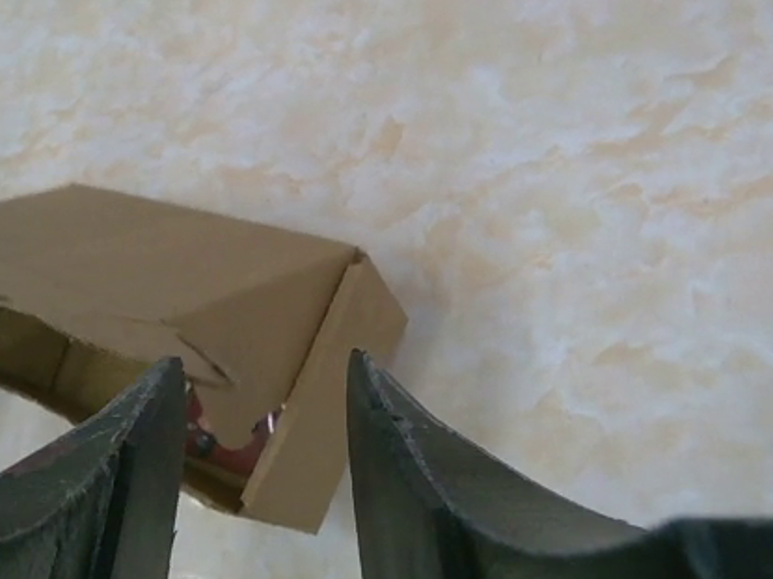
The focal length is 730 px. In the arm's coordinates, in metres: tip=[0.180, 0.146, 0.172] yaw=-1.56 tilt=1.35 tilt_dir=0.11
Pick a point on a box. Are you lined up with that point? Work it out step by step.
Box: at (101, 282)
Going straight down, the gripper lands at: (437, 491)
Offset right in the picture ≈ -0.071 m
Offset up in the picture ≈ 0.046 m
Picture right, in the arm's axes = (cos(yaw), sin(yaw)) = (cos(-1.56), sin(-1.56)) = (0.011, -1.000)
Picture up, in the arm's axes = (-sin(yaw), cos(yaw)) = (1.000, 0.011)
Move = offset right · picture right + offset up · picture up = -0.071 · (0.011, -1.000) + 0.046 · (1.000, 0.011) = (0.045, 0.072) m
Target = tip + move = (0.180, 0.146) + (0.045, 0.072) = (0.225, 0.218) m
Length of the move = √(0.045² + 0.072²) = 0.085 m
Lined up (within 0.02 m)? 0.085 ≥ 0.02, so no
